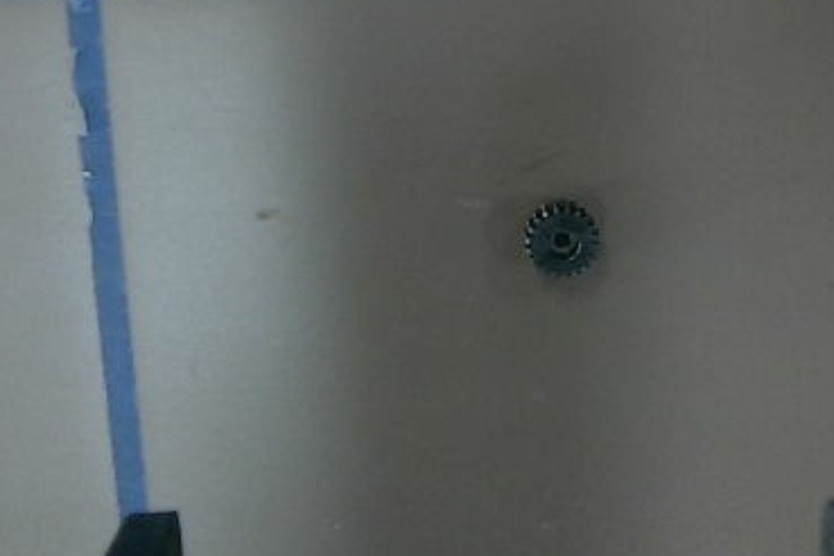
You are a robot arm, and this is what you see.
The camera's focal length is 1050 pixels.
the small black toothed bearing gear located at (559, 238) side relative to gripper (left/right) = right
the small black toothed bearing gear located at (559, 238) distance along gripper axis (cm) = 15.6
